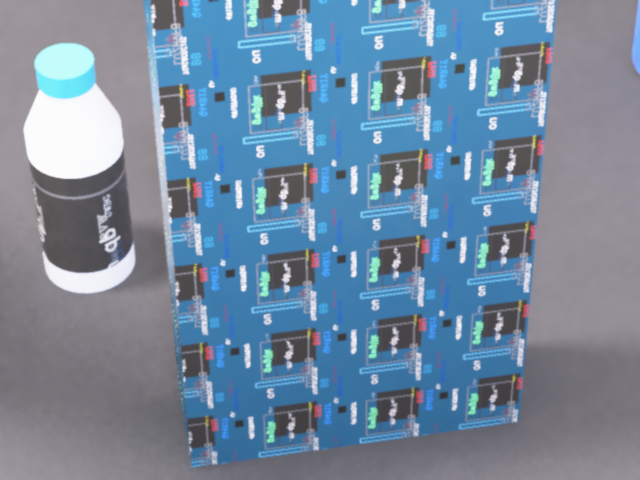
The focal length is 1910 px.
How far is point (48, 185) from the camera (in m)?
1.01
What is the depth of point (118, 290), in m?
1.06
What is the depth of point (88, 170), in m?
1.00
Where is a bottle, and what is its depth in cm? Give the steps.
Position in the image: (78, 174)
Edge pixels: (31, 173), (124, 162)
Size in pixels = sqrt((124 - 31)^2 + (173 - 162)^2) = 94 px
Actual size: about 4.9 cm
Depth = focal length * actual size / size in pixels = 1910 * 4.9 / 94 = 99.6 cm
